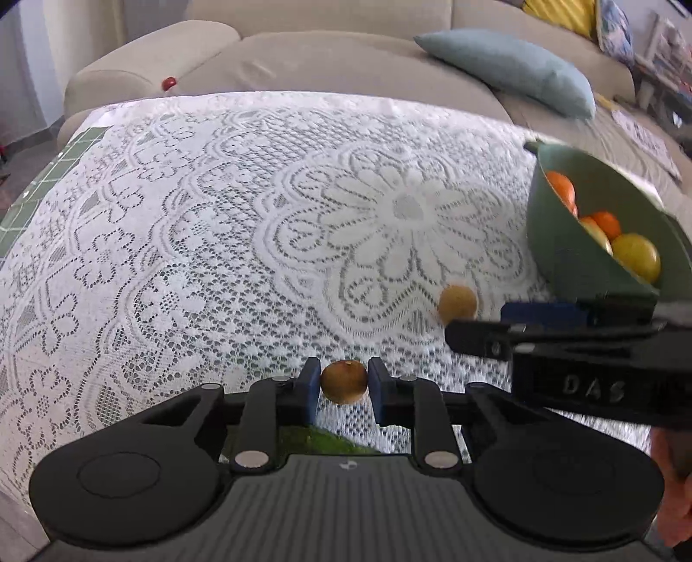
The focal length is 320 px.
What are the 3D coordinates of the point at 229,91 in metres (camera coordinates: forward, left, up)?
(0.464, 0.208, 0.347)

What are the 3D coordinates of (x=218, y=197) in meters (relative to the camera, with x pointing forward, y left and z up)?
(0.273, 0.119, 0.084)

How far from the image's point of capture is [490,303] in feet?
0.75

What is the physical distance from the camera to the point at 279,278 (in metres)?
0.23

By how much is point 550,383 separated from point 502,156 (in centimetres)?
38.0

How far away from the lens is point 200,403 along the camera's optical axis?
81 millimetres

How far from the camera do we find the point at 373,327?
210 millimetres

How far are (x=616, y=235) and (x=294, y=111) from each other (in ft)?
1.40

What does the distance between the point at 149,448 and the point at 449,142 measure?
0.42 m

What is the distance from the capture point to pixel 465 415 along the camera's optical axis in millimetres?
91

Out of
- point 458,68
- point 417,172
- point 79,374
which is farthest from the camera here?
point 458,68

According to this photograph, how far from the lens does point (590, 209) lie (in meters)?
0.28

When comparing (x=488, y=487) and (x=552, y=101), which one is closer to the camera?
(x=488, y=487)

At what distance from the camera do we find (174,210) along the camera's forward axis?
25.9cm

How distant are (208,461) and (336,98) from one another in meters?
0.49

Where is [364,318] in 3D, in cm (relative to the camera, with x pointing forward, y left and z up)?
(21.3, -1.1, -1.9)

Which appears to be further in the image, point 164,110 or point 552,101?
point 552,101

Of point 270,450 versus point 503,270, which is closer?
point 270,450

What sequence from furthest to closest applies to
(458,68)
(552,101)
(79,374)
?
(458,68), (552,101), (79,374)

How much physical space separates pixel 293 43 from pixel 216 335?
31.31 inches

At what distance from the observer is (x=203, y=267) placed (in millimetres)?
226

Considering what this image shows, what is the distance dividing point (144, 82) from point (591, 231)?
805 mm

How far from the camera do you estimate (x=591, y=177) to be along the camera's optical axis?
0.862ft
